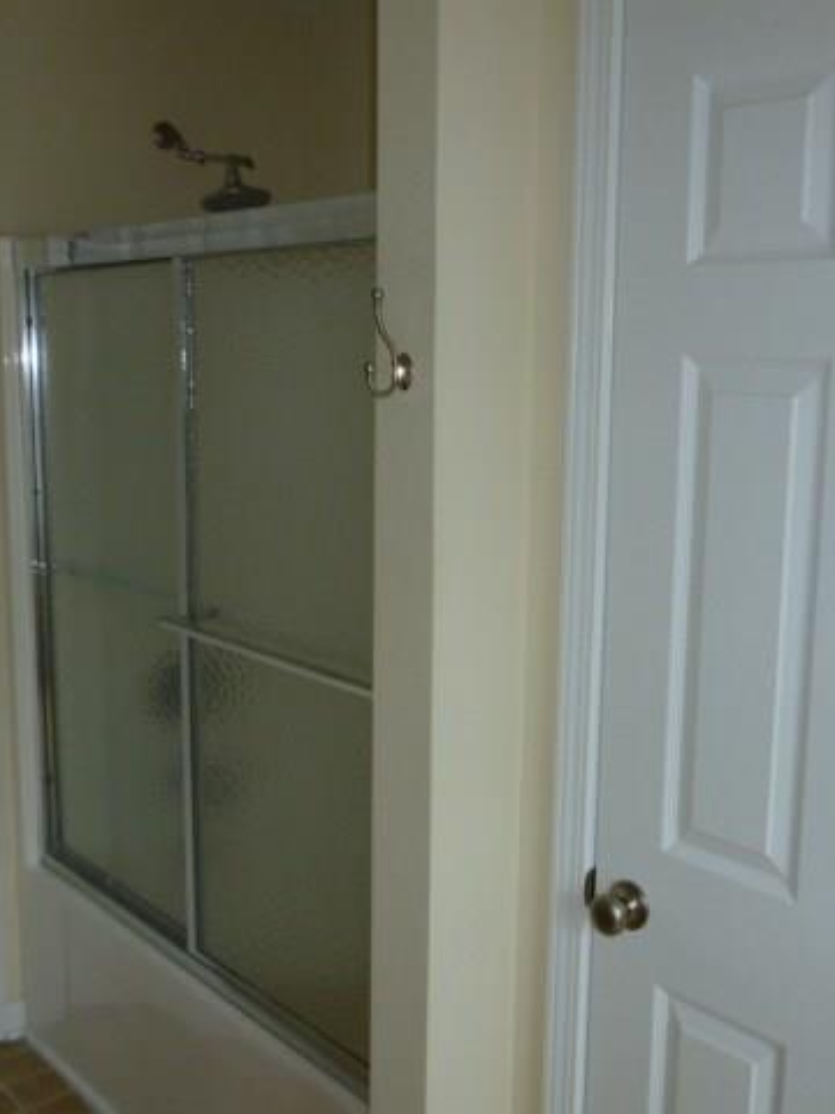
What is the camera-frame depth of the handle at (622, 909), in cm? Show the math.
Opposite edges: (589, 909), (650, 909)
Actual size parallel to the image plane ≈ 7.9 cm
Size in the image = 650 - 589 = 61 px
Focal length ≈ 1200 px
Distance from the camera = focal length · actual size / size in the image = 1200 · 7.9 / 61 = 155.4 cm
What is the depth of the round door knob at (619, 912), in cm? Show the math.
Opposite edges: (589, 909), (650, 909)
Actual size parallel to the image plane ≈ 7.9 cm
Size in the image = 650 - 589 = 61 px
Distance from the camera = focal length · actual size / size in the image = 1200 · 7.9 / 61 = 155.4 cm
